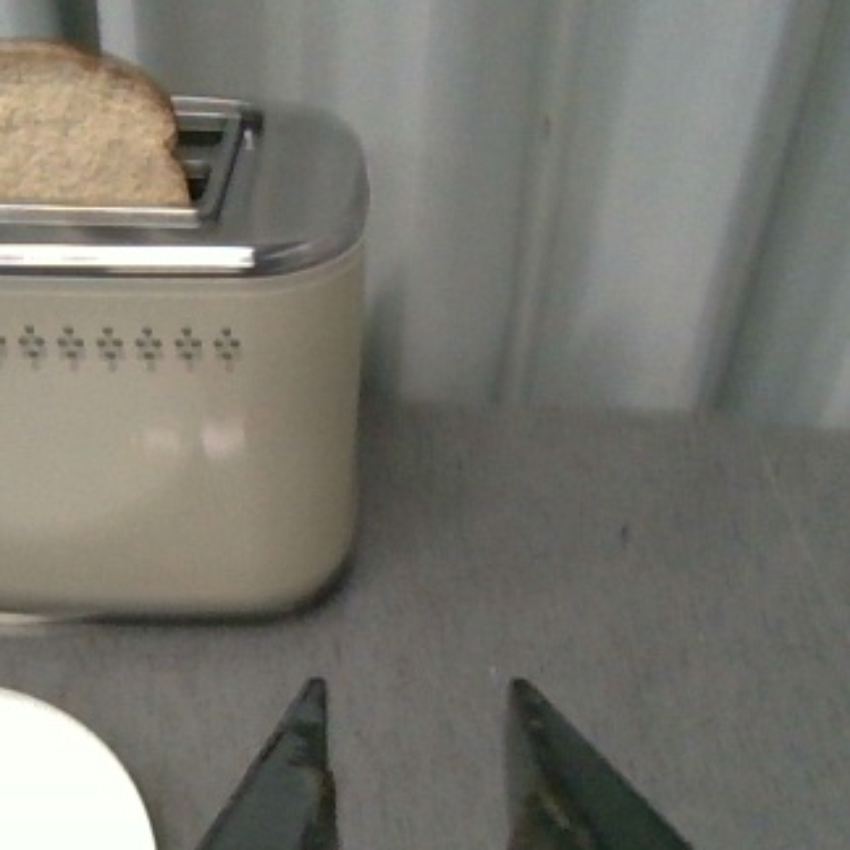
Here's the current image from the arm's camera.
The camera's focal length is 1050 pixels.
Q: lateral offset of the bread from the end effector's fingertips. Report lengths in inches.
left: 4.2 in

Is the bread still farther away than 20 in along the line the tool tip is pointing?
no

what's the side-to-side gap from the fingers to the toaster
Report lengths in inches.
left: 4.6 in

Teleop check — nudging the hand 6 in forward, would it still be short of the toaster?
yes

